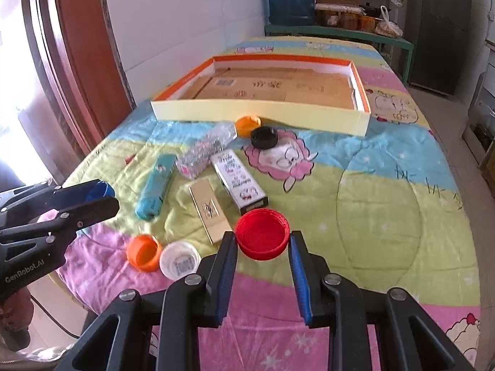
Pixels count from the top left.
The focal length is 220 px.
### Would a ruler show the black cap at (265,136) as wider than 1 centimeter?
yep

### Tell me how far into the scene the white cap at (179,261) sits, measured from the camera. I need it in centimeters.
approximately 15.1 centimeters

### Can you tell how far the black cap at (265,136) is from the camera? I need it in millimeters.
approximately 243 millimeters

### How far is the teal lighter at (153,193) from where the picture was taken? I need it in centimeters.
approximately 19.1 centimeters

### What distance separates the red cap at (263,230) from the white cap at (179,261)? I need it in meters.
approximately 0.076 meters

